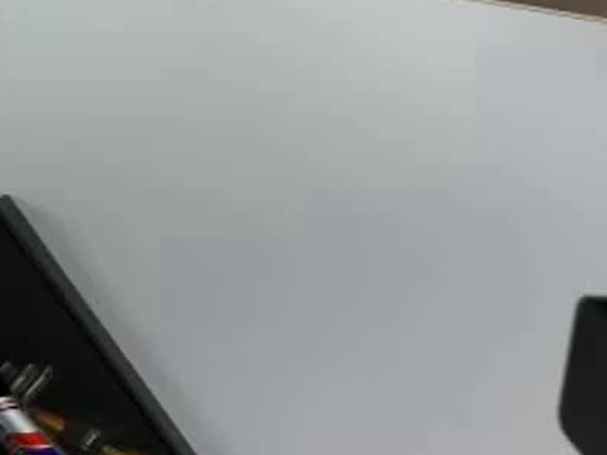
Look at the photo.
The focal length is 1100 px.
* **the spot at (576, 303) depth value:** 581 mm.
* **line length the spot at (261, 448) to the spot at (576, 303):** 170 mm.
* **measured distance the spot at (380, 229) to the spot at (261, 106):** 84 mm.
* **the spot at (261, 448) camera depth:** 575 mm.
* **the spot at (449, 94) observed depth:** 550 mm.
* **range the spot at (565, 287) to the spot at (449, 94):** 112 mm.
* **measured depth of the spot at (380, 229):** 560 mm.
